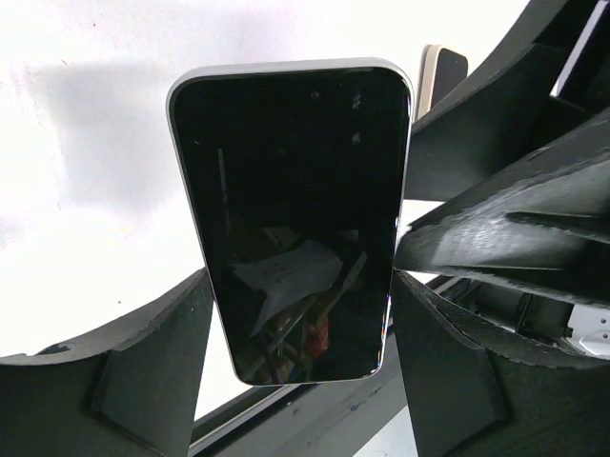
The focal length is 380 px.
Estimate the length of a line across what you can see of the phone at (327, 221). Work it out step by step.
Actual size ≈ 6.7 cm
Edges: (197, 229), (398, 217)
Size in the image = √((398 - 197)² + (229 - 217)²) = 201 px
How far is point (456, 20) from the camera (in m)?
0.38
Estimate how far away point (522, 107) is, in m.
0.14
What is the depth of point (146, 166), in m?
0.19
